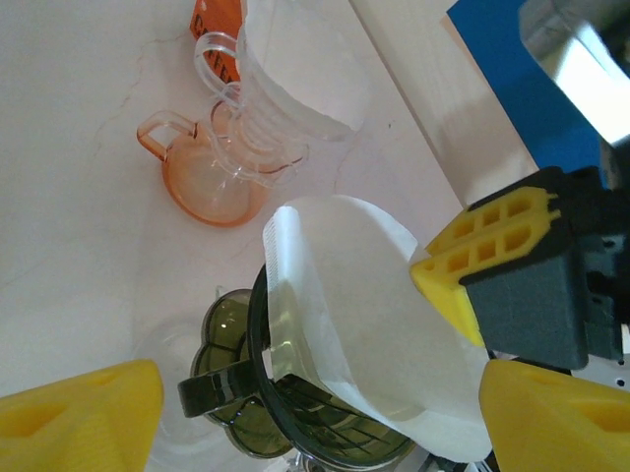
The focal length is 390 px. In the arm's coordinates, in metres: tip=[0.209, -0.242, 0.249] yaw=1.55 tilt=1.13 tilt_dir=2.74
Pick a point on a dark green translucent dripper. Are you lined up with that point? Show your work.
Dark green translucent dripper: pixel (295, 413)
Going straight down, the gripper lands at: (212, 409)
Offset right in the image ≈ 0.034 m
Offset up in the image ≈ 0.001 m
Image right, in the arm's axes = (cos(yaw), sin(yaw)) = (cos(1.55), sin(1.55)) = (0.021, 1.000)
Image up, in the arm's axes = (-sin(yaw), cos(yaw)) = (-1.000, 0.021)
Move = offset right * image right + offset up * image up = 0.034 * (0.021, 1.000) + 0.001 * (-1.000, 0.021) = (0.000, 0.034) m
New position = tip + move = (0.209, -0.242) + (0.000, 0.034) = (0.209, -0.208) m
Distance to move = sqrt(0.000^2 + 0.034^2) = 0.034 m
Lined up (within 0.02 m)? 0.034 >= 0.02, so no
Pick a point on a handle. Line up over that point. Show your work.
Handle: pixel (151, 145)
Going straight down, the gripper lands at: (212, 409)
Offset right in the image ≈ -0.028 m
Offset up in the image ≈ 0.212 m
Image right, in the arm's axes = (cos(yaw), sin(yaw)) = (cos(1.55), sin(1.55)) = (0.021, 1.000)
Image up, in the arm's axes = (-sin(yaw), cos(yaw)) = (-1.000, 0.021)
Move = offset right * image right + offset up * image up = -0.028 * (0.021, 1.000) + 0.212 * (-1.000, 0.021) = (-0.213, -0.024) m
New position = tip + move = (0.209, -0.242) + (-0.213, -0.024) = (-0.004, -0.266) m
Distance to move = sqrt((-0.213)^2 + (-0.024)^2) = 0.214 m
Lined up already (within 0.02 m)? 0.214 >= 0.02, so no
